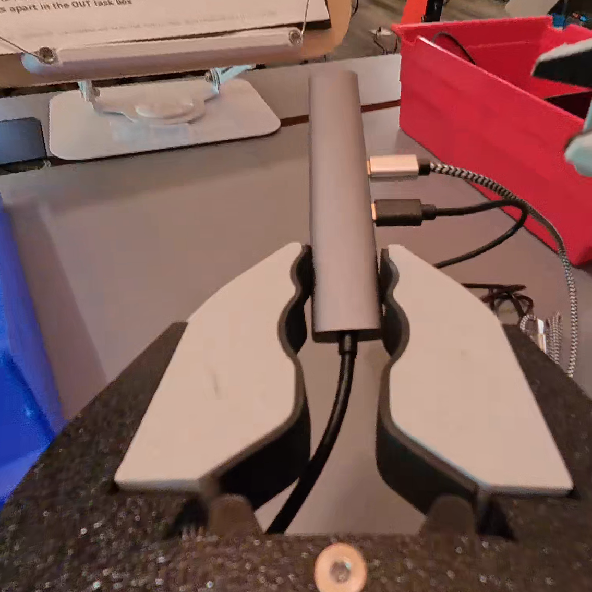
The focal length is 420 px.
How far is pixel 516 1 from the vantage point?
268.3cm

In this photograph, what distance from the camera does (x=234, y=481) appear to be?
2.64 inches

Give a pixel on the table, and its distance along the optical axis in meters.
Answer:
(168,218), 0.355 meters

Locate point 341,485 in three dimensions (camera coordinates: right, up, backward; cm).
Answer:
(2.5, -9.1, -20.6)

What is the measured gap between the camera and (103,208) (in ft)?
1.197

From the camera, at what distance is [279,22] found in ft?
1.186

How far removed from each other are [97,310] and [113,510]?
0.807ft

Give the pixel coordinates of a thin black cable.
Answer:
[487,246]

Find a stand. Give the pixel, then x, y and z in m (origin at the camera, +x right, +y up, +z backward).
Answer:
(162,119), at (-0.136, 0.189, -0.462)

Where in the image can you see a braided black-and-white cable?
(572,300)

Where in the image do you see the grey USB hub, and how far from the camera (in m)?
(339, 196), 0.140 m

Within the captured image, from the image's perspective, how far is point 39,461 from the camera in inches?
2.81

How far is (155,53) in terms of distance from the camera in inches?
12.83

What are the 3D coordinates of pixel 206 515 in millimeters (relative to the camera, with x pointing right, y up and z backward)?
(-13, -33, -67)

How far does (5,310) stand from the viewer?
0.500 feet

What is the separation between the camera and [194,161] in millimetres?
418

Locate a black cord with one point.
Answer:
[330, 423]
